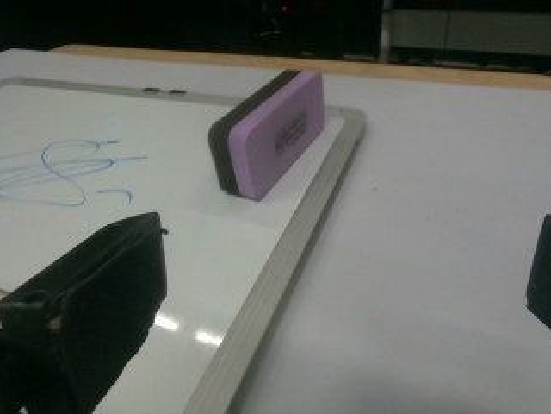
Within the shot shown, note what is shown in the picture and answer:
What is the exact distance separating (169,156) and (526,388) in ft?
0.890

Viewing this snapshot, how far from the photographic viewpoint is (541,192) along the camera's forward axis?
232 millimetres

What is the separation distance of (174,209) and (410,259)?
152mm

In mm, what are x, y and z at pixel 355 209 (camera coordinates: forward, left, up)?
(242, -53, -2)

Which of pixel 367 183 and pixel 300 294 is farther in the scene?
pixel 367 183

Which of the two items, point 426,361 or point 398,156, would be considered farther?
point 398,156

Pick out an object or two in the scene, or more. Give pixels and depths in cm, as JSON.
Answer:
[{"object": "eraser", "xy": [271, 133], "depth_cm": 24.0}]

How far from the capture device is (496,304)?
17.7 centimetres

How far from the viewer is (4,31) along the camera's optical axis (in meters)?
0.820

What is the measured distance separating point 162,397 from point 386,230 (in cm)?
14.7

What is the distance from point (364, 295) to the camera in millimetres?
191

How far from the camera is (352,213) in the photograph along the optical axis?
0.789 feet

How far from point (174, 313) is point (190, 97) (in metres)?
0.254

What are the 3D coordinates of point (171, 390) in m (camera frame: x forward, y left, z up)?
(0.162, 0.044, -0.077)

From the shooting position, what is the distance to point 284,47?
2.046 meters

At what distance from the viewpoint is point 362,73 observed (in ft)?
1.544

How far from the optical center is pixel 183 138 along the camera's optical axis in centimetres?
32.3

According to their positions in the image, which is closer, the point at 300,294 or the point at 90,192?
the point at 300,294
